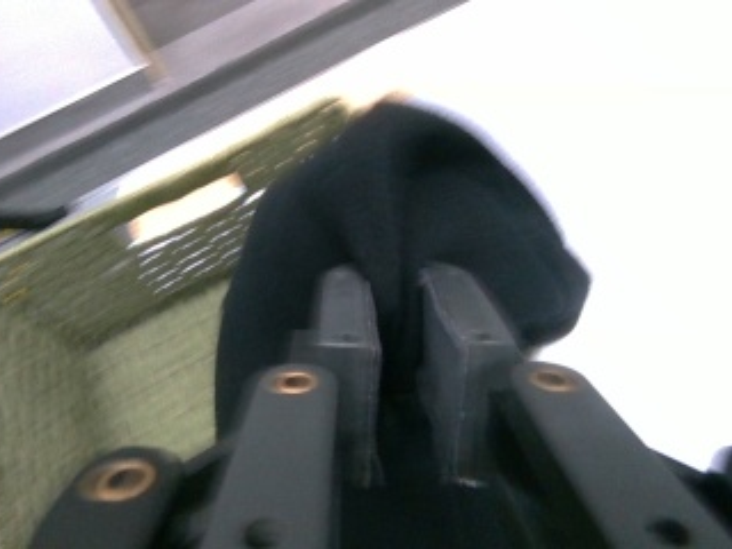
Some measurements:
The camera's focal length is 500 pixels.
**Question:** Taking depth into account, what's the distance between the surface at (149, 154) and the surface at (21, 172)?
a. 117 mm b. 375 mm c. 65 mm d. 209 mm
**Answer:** b.

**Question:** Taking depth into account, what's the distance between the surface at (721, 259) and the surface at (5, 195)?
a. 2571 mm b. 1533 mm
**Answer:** b.

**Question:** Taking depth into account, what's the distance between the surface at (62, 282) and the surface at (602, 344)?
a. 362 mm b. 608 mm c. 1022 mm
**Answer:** a.

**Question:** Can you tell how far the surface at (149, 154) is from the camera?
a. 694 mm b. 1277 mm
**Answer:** b.

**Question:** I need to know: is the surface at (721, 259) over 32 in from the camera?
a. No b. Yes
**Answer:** a.

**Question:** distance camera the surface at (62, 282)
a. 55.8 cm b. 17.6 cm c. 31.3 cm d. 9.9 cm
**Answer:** c.

